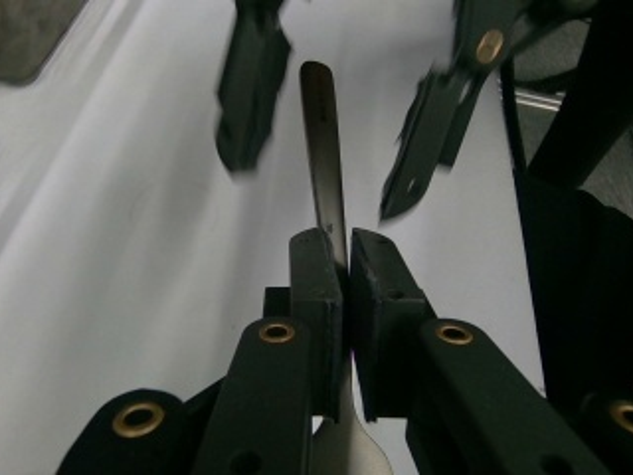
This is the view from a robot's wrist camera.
Question: Not the pixel distance, the real one: how far is the surface at (463, 280) from the surface at (293, 70)? I need it in centimetres.
Answer: Roughly 15.4 cm.

Question: Kindly provide the distance between the surface at (50, 341) and the surface at (56, 386). I need it in centimetres.
Answer: Roughly 1.8 cm.

Question: How far into the scene is the surface at (56, 386), counting from the camera? I need it in centimetres.
Answer: Roughly 15.4 cm.

Question: Of the surface at (24, 361) and the surface at (463, 280), which lies nearer to the camera?
Answer: The surface at (24, 361).

Question: Which sits in front relative to the camera, the surface at (293, 70) or the surface at (321, 262)?
Answer: The surface at (321, 262).

Question: Is the surface at (214, 252) nearer than 8 cm to the camera or not? (yes/no)
Answer: No.

